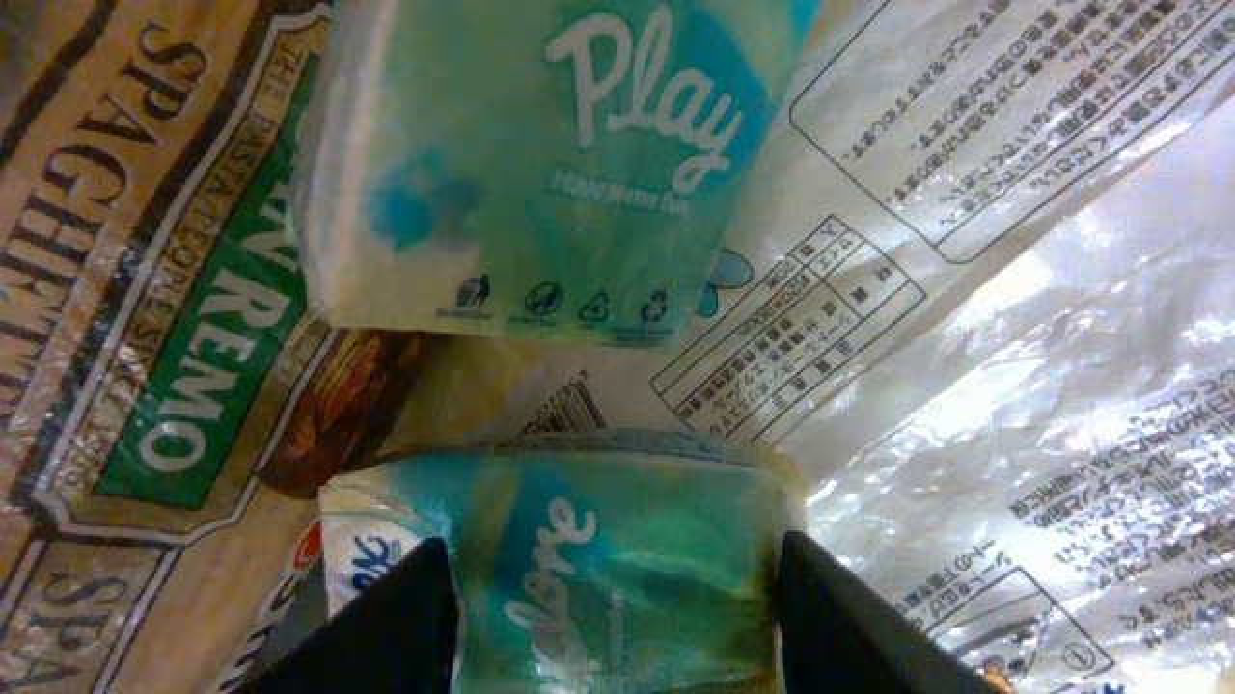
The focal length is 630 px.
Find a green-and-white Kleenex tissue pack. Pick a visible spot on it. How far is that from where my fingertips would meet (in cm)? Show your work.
Where the fingertips would meet: pixel (615, 569), depth ≈ 9.5 cm
Green-and-white Kleenex tissue pack: pixel (614, 567), depth ≈ 8.1 cm
Ahead = object depth - fingertip depth = 8.1 - 9.5 = -1.4 cm
Right of the fingertips ≈ 0.0 cm
Down from the fingertips ≈ -0.5 cm
Distance = √(ahead² + right² + down²) = √((-1.4)² + 0.0² + (-0.5)²) = 1.5 cm
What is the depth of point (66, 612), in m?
0.09
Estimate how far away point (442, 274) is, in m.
0.07
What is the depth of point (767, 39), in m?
0.08
